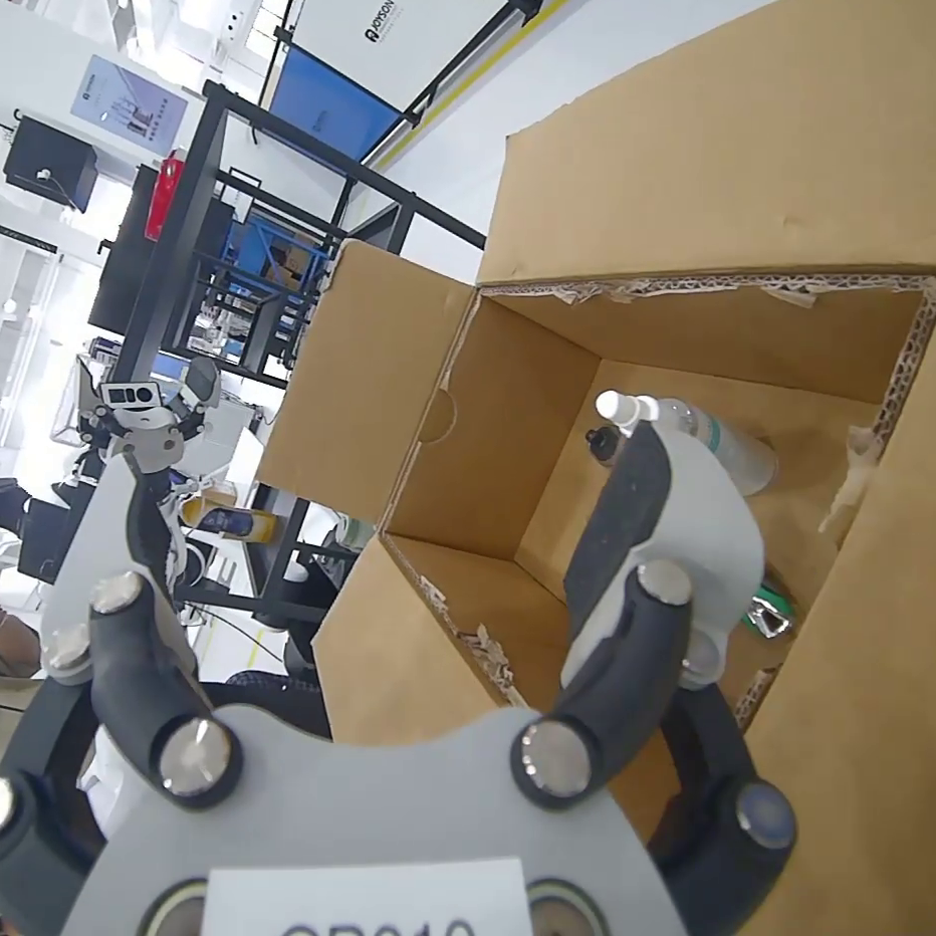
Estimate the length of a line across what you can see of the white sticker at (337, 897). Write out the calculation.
True size ~ 3.3 cm
Opposite edges: (207, 897), (526, 897)
Size in pixels = 526 - 207 = 319 px
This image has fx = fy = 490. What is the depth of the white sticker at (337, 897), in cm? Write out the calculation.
Distance from the camera = focal length * true size / size in pixels = 490 * 3.3 / 319 = 5.1 cm
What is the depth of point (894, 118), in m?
0.157
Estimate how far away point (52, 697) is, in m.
0.073
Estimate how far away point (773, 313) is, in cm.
22.3
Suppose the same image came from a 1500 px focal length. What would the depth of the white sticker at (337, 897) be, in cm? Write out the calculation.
Distance from the camera = focal length * true size / size in pixels = 1500 * 3.3 / 319 = 15.5 cm
